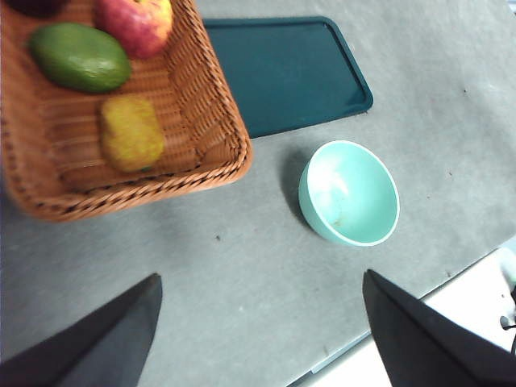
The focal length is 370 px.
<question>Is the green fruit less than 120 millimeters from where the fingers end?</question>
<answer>Nope</answer>
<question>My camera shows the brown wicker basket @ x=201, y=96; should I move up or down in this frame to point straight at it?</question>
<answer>Up</answer>
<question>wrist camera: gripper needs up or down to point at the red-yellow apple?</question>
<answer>Up</answer>
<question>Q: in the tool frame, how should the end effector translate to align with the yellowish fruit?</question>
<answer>113 millimeters to the left, 10 millimeters up</answer>
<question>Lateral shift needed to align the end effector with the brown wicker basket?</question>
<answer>64 millimeters to the left</answer>
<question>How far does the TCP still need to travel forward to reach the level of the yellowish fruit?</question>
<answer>~203 millimeters</answer>
